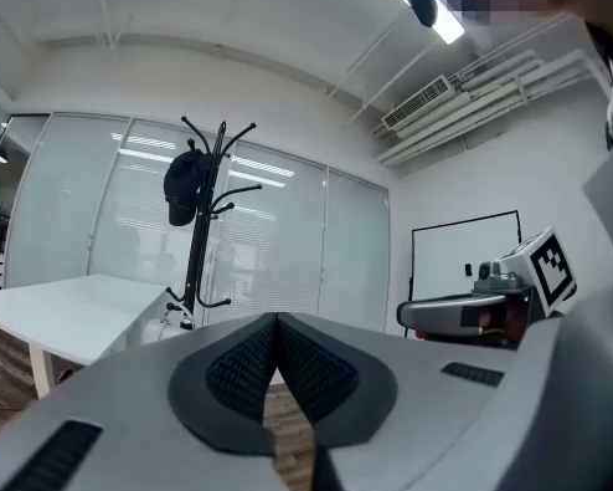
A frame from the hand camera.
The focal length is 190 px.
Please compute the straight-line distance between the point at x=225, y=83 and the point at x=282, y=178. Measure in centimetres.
126.0 centimetres.

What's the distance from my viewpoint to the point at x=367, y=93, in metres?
1.945 metres.

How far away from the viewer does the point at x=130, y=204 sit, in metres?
1.045 metres.

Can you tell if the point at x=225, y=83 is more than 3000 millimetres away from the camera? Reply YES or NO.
NO.

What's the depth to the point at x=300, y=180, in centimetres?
180.7 centimetres.

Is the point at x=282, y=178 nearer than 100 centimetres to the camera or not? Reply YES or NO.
NO.

